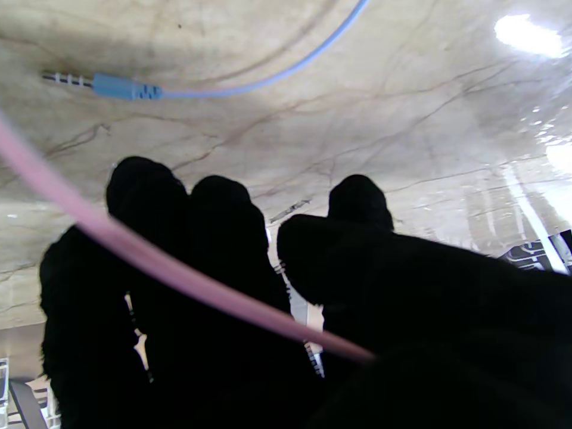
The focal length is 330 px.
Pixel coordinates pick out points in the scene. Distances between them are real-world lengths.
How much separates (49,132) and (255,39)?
0.08m

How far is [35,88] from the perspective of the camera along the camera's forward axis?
0.09 m

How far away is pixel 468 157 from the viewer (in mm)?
225

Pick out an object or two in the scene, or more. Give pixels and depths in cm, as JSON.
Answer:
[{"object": "blue-sleeved metal jack plug", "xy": [117, 87], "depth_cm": 10.0}]

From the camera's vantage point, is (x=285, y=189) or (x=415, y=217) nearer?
(x=285, y=189)

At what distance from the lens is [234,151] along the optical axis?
0.496ft

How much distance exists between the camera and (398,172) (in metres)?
0.22

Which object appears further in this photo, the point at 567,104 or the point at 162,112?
the point at 567,104

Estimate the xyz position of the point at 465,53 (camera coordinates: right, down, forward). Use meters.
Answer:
(0.069, -0.062, 0.128)

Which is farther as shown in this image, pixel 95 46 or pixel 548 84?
pixel 548 84

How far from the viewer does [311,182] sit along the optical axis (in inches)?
7.96

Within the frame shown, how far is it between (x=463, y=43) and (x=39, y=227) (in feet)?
0.72

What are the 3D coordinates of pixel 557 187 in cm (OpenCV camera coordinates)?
(29.2, -2.9, 36.3)

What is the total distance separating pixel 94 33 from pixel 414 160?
0.604ft

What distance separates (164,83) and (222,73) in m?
0.02

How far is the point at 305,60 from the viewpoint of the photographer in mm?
111

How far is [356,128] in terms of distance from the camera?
159mm

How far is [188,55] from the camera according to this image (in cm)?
9.7
